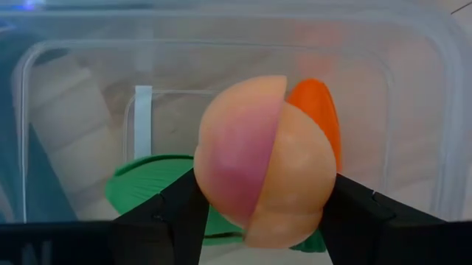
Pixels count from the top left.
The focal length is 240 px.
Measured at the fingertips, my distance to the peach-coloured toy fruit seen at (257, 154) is 0.038 metres.
